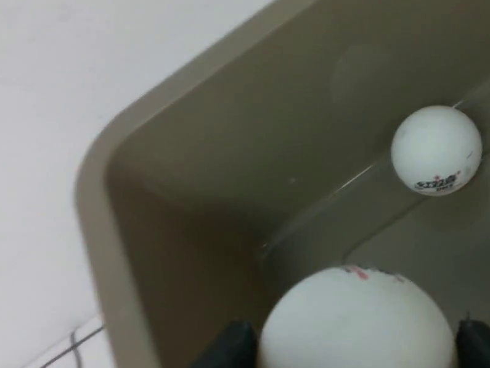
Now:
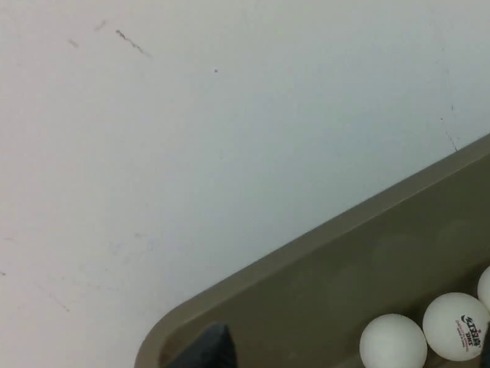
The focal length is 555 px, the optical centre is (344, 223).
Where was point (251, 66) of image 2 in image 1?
out of view
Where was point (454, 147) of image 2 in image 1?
out of view
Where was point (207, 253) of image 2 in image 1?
[142, 29]
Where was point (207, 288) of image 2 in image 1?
[157, 86]
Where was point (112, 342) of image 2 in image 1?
[46, 169]
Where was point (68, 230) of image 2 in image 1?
out of view
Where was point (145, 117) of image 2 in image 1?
out of view
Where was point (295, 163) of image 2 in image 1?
out of view
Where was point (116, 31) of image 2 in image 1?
out of view
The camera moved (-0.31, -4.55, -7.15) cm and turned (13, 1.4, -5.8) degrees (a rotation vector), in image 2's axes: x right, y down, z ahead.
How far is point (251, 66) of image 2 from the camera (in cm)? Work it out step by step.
Match in image 1: out of view, so can't triangulate
Depth ≈ 23.2 cm
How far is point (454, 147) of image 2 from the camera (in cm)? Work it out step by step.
Match in image 1: out of view, so can't triangulate
Depth ≈ 31.6 cm
